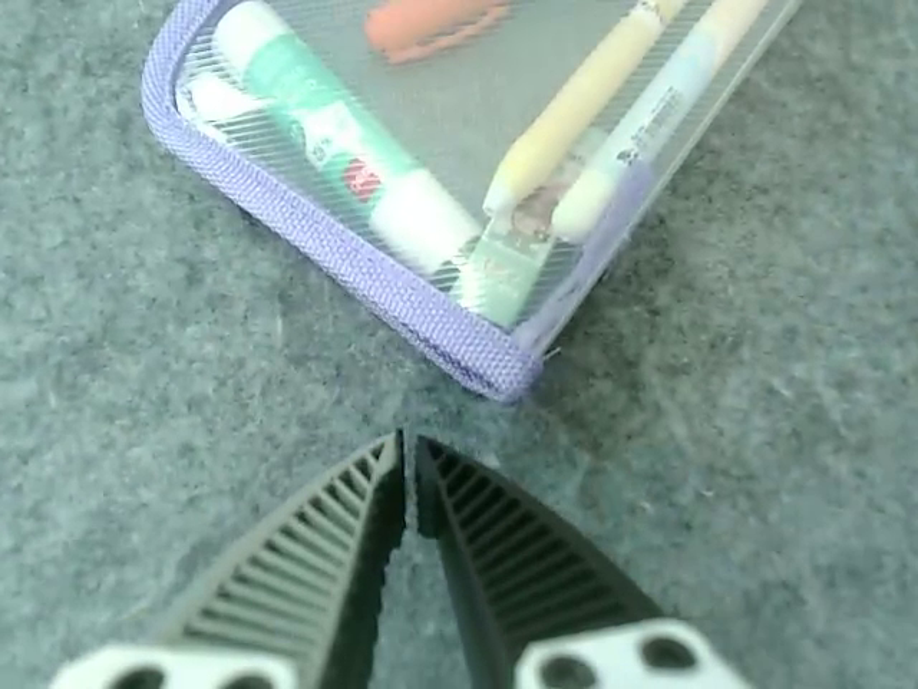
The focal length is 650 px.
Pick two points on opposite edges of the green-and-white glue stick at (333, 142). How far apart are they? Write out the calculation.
Physical size ≈ 1.9 cm
Edge pixels: (312, 163), (367, 110)
Size in pixels = √((367 − 312)² + (163 − 110)²) = 76 px
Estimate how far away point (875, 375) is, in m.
0.167
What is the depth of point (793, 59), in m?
0.194
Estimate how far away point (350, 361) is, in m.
0.158
